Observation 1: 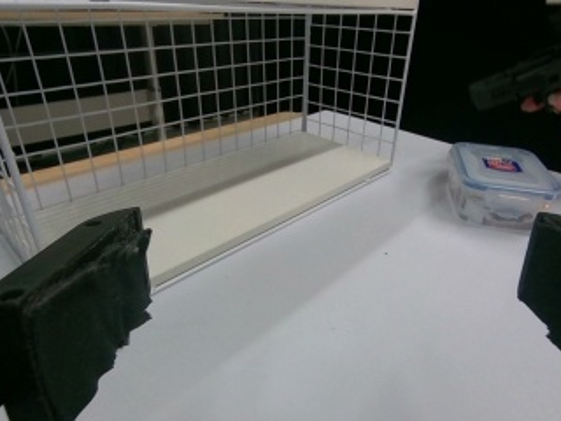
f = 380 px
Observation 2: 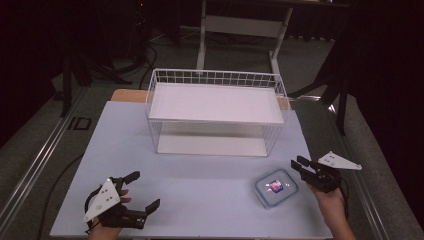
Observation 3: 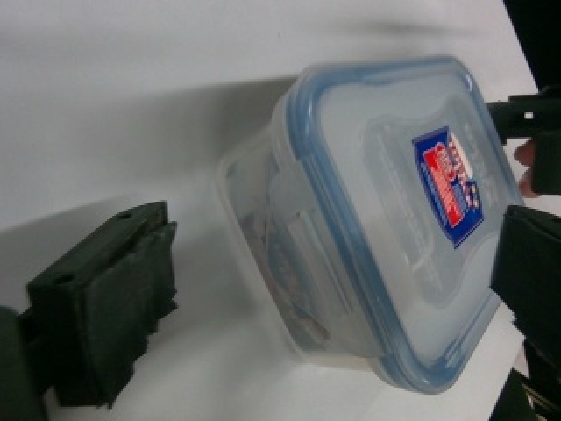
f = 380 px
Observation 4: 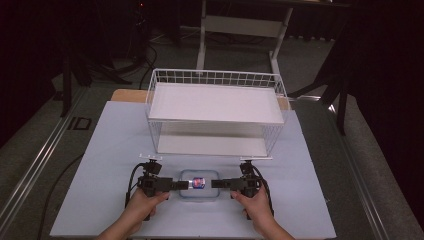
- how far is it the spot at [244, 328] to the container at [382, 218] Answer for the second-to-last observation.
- Approximately 0.058 m.
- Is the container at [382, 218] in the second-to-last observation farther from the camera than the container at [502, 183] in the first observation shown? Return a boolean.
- False
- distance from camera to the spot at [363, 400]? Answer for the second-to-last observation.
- Approximately 0.146 m.
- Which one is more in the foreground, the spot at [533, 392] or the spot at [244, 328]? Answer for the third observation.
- The spot at [244, 328].
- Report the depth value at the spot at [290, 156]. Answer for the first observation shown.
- Approximately 0.489 m.
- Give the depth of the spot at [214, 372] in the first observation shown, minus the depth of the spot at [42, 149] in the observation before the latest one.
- 0.126 m.
